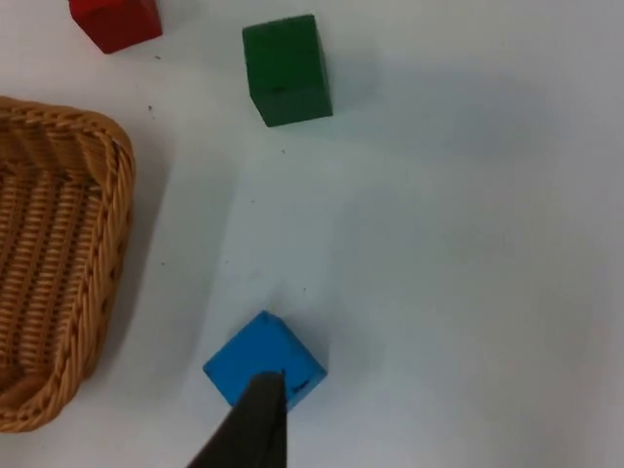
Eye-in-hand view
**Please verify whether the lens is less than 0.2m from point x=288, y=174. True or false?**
false

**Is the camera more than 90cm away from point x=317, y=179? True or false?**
false

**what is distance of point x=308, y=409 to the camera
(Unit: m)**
0.380m

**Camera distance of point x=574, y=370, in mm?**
362mm

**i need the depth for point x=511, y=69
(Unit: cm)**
41.2cm

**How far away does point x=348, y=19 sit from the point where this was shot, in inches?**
17.3in

